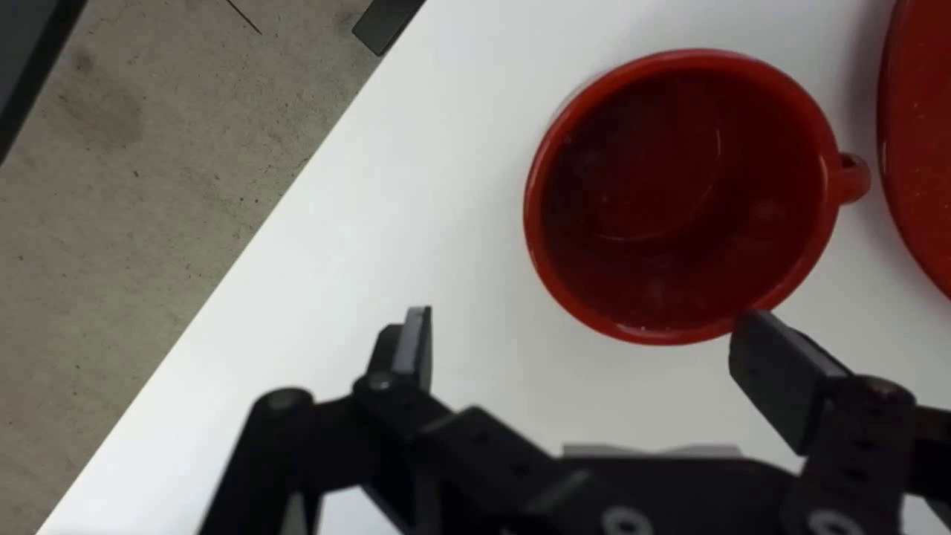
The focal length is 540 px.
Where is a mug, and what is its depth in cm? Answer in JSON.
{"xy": [683, 193], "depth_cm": 23.2}
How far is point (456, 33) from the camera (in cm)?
22.6
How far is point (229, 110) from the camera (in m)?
1.196
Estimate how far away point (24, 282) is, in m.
1.424
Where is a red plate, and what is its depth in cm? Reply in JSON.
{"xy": [918, 134], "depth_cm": 20.6}
